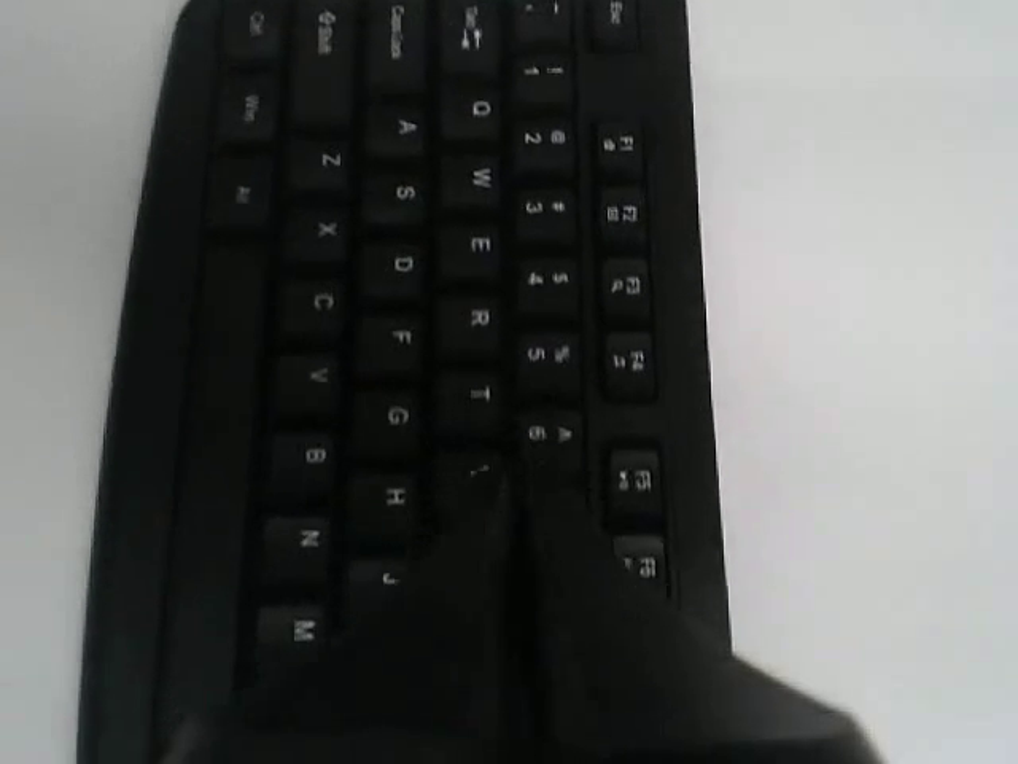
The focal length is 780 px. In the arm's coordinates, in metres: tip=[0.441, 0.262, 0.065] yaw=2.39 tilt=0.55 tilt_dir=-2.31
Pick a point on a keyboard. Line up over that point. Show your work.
Keyboard: pixel (415, 277)
Going straight down, the gripper lands at: (512, 548)
Offset right in the picture ≈ -0.025 m
Offset up in the picture ≈ 0.063 m
Picture right, in the arm's axes = (cos(yaw), sin(yaw)) = (cos(2.39), sin(2.39)) = (-0.731, 0.683)
Picture up, in the arm's axes = (-sin(yaw), cos(yaw)) = (-0.683, -0.731)
Move = offset right × picture right + offset up × picture up = -0.025 × (-0.731, 0.683) + 0.063 × (-0.683, -0.731) = (-0.025, -0.063) m
New position = tip + move = (0.441, 0.262) + (-0.025, -0.063) = (0.416, 0.199) m
Length of the move = √((-0.025)² + (-0.063)²) = 0.068 m
Lined up to begin with (within 0.02 m)? 0.068 ≥ 0.02, so no
